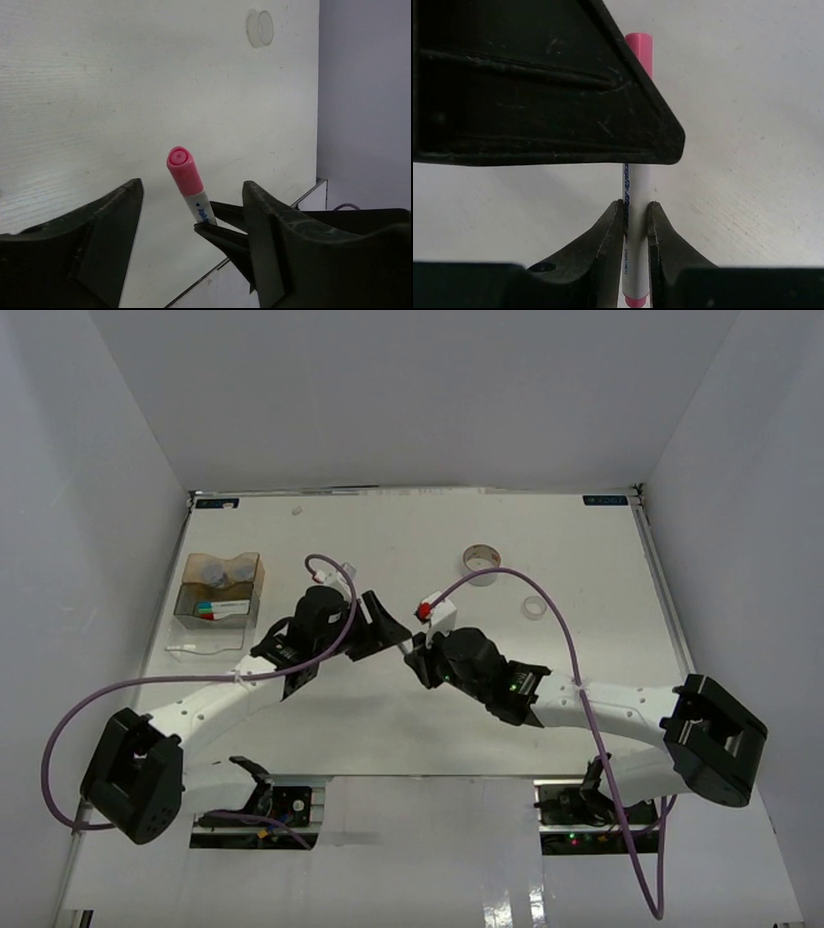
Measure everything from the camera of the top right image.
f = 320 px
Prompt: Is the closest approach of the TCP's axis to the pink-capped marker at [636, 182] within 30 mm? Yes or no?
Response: Yes

